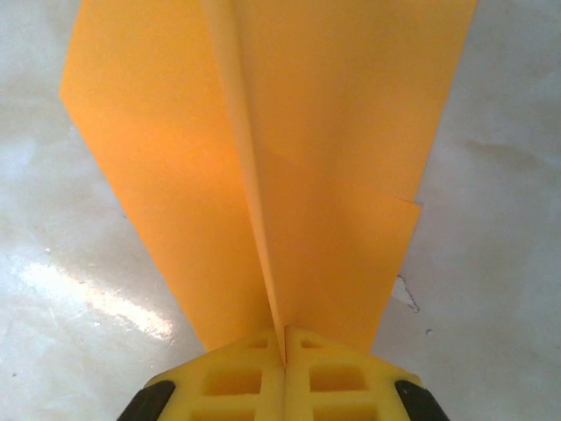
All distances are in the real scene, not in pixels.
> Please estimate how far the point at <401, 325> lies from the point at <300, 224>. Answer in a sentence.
The actual distance between the point at <401, 325> and the point at <300, 224> is close to 4.0 cm.
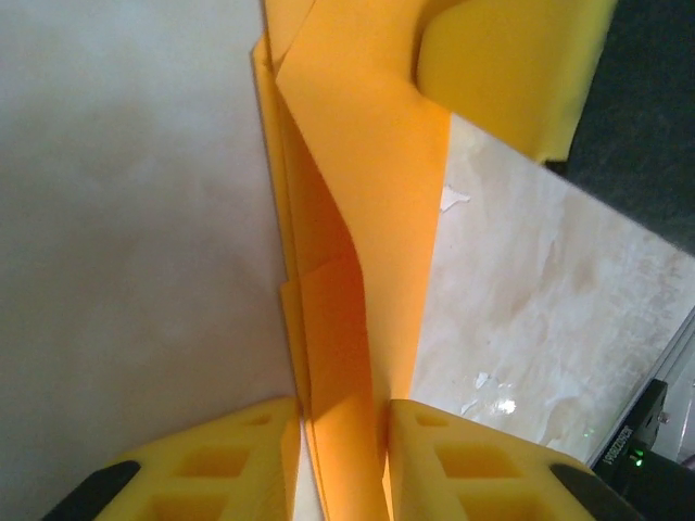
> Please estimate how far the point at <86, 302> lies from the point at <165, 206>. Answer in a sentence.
The actual distance between the point at <86, 302> and the point at <165, 206> is close to 1.8 cm.
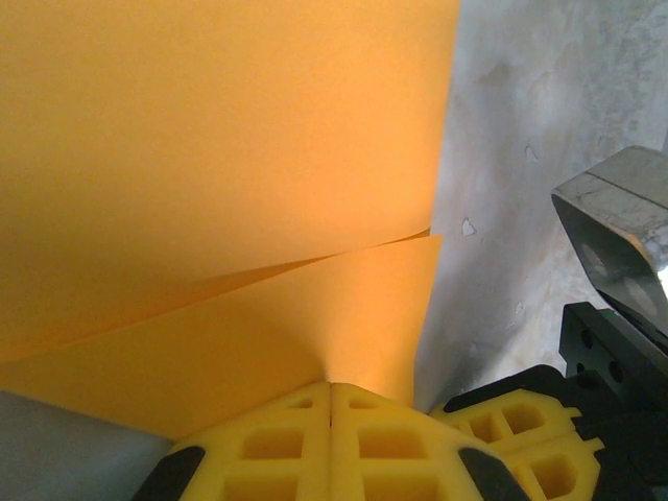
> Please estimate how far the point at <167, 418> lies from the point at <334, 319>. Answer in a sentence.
The actual distance between the point at <167, 418> and the point at <334, 319> is close to 3.9 cm.
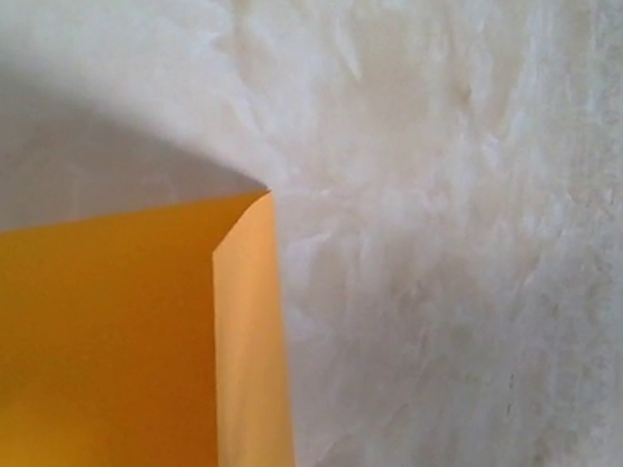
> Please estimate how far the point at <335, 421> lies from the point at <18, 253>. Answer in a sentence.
The actual distance between the point at <335, 421> and the point at <18, 253> is close to 11.7 cm.
